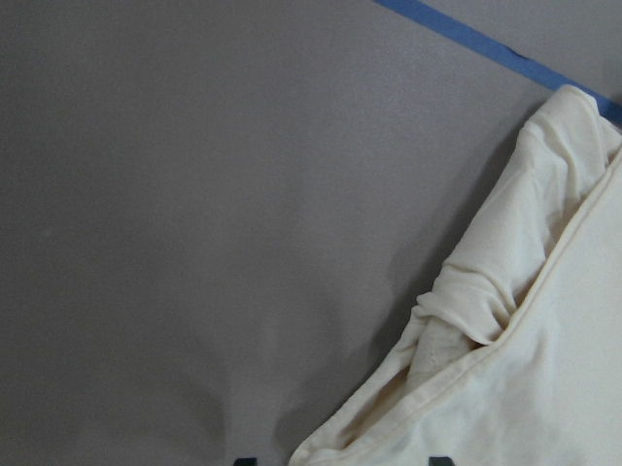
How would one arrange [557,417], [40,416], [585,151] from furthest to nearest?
[585,151], [557,417], [40,416]

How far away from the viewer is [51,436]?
148mm

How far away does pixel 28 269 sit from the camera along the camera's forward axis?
149 millimetres

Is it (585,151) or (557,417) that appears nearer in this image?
(557,417)

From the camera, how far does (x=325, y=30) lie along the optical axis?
181 mm

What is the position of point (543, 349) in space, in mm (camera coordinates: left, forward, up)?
(-90, 174, -44)

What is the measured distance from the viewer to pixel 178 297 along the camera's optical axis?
0.532 feet

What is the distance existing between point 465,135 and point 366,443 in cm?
13.5

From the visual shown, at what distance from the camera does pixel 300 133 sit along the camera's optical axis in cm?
17.9

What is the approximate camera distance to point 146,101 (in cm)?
16.3

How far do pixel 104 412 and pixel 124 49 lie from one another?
5.02 inches

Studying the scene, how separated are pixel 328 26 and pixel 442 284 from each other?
0.112 meters

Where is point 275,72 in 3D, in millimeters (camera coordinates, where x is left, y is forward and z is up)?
(14, 177, 64)

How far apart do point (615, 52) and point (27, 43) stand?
265mm

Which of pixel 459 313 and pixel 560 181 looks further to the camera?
pixel 560 181

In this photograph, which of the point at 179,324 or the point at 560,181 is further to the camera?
the point at 560,181

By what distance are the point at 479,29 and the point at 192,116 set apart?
135mm

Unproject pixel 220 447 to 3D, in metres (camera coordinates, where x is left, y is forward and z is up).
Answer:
(0.033, 0.163, -0.076)

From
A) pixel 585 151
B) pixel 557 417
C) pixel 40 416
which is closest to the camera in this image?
pixel 40 416

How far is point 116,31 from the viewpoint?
0.529 ft

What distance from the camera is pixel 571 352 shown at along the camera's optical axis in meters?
0.188

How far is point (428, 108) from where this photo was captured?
196 mm

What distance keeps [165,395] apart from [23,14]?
0.458ft
